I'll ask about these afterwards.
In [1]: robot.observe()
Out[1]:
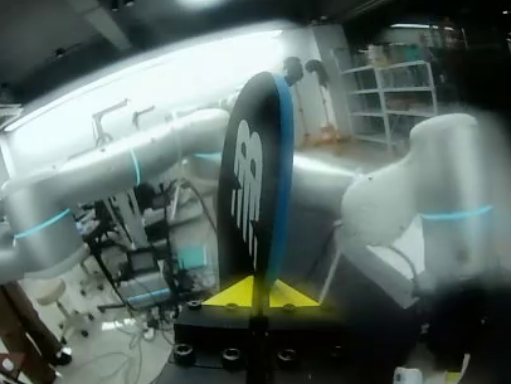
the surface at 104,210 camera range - 2.03 m
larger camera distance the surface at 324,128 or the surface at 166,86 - The surface at 324,128
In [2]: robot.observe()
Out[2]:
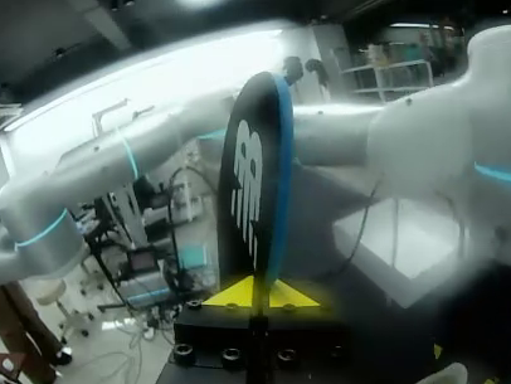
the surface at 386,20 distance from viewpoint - 3.53 m
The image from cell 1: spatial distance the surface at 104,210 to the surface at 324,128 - 4.24 m
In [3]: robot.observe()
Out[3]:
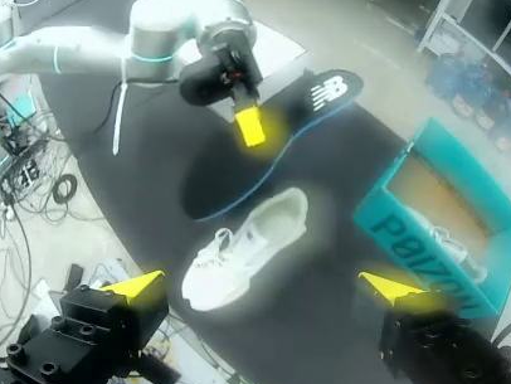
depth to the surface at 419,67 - 2.04 m
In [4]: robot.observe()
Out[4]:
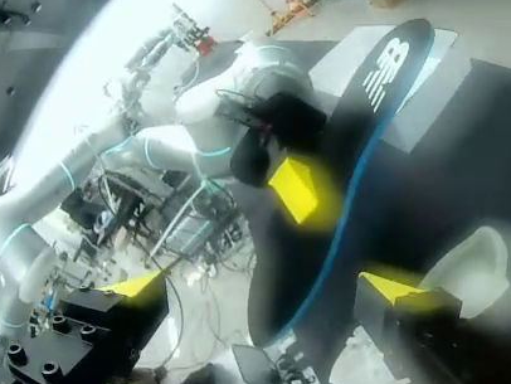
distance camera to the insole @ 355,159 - 0.14 m
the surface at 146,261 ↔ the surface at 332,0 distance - 4.95 m
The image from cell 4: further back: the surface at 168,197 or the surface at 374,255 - The surface at 168,197
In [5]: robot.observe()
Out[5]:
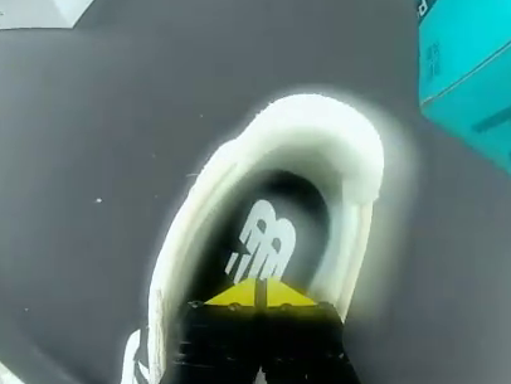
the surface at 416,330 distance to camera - 0.18 m
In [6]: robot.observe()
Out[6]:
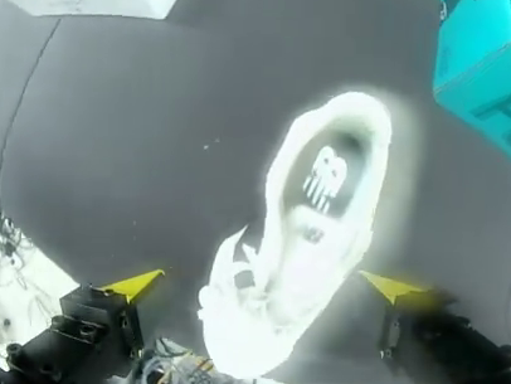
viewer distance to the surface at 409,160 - 0.26 m
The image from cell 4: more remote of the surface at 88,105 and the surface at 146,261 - The surface at 88,105
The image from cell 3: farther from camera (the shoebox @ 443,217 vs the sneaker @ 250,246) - The shoebox
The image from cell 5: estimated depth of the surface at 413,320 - 0.18 m
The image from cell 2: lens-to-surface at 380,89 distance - 3.78 m
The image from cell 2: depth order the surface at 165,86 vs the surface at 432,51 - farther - The surface at 165,86
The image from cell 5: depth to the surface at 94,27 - 0.20 m
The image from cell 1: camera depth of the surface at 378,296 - 0.62 m
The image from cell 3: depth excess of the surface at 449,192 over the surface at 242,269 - 0.16 m
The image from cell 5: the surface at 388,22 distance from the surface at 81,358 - 0.44 m
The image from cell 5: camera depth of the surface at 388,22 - 0.22 m
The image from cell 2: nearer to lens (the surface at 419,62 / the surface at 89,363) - The surface at 89,363
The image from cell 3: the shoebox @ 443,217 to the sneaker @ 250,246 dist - 0.53 m
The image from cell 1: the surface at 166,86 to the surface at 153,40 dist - 0.92 m
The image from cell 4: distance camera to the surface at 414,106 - 0.40 m
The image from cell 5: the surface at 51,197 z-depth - 0.17 m
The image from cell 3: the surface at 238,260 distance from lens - 0.41 m
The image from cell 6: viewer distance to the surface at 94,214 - 0.29 m
